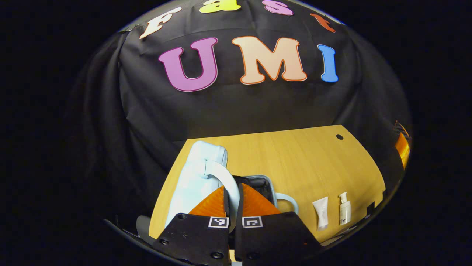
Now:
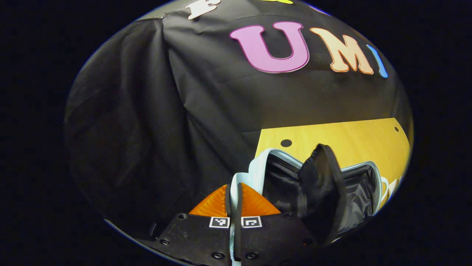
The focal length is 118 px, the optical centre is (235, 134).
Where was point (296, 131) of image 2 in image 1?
[214, 141]
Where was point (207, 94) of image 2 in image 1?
[143, 109]
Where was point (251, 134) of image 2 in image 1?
[179, 143]
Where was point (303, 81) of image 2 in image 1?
[213, 97]
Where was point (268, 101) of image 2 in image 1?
[185, 115]
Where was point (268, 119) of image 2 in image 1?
[192, 131]
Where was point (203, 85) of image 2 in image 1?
[140, 102]
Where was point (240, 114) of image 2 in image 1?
[167, 125]
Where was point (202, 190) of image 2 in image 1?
[148, 190]
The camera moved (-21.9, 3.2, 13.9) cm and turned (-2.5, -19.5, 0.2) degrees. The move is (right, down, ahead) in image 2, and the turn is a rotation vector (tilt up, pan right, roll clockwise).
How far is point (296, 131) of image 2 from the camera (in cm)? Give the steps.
In image 1: (214, 141)
Lens distortion: too large to triangulate
Depth ~ 54.5 cm
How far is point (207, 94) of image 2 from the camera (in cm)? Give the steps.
In image 1: (143, 109)
Lens distortion: too large to triangulate
Depth ~ 58.0 cm
